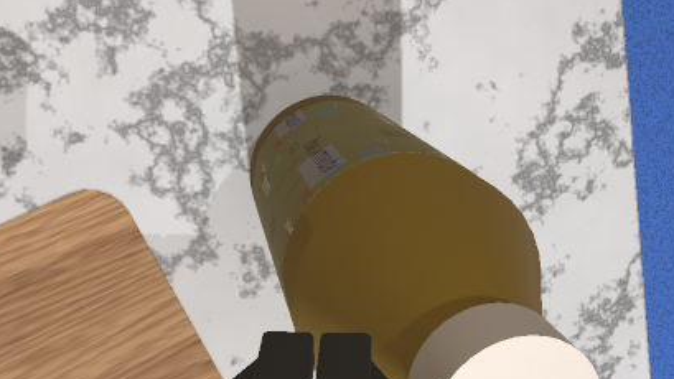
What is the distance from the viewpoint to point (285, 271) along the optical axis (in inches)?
6.87

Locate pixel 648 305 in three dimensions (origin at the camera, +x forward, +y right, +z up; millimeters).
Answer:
(1156, 494, -185)

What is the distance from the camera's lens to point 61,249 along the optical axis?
27.2 centimetres

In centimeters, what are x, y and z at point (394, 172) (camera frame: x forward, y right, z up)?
(16.1, 1.3, 0.4)

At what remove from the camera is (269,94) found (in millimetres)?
272

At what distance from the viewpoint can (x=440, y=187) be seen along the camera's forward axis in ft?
0.514

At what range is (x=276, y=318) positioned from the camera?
295 millimetres

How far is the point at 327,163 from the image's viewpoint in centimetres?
18.8

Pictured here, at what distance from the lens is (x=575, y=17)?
287 millimetres

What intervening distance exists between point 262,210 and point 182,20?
0.079 m

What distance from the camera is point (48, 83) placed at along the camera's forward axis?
0.845 ft
